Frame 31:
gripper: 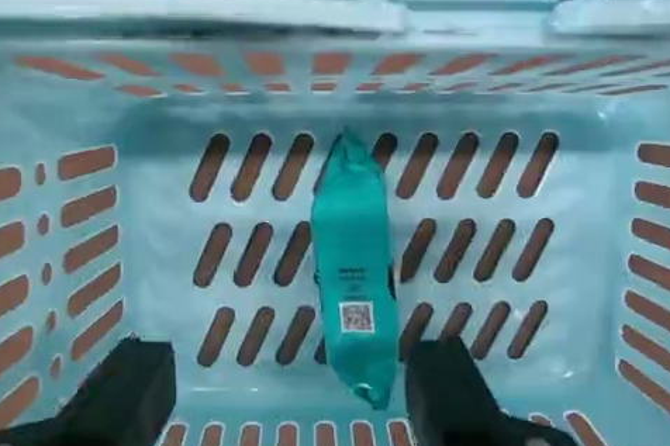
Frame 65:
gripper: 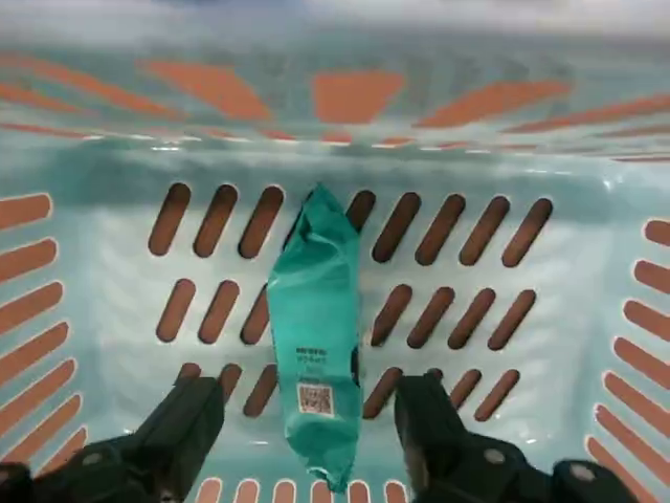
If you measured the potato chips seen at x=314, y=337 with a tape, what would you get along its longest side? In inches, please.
Approx. 5.0 inches
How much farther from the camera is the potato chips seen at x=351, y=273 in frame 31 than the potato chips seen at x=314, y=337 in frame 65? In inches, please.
3.4 inches
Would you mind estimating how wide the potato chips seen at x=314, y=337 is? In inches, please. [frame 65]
Approx. 1.4 inches
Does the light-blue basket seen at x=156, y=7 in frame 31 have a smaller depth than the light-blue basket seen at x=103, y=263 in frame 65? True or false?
True
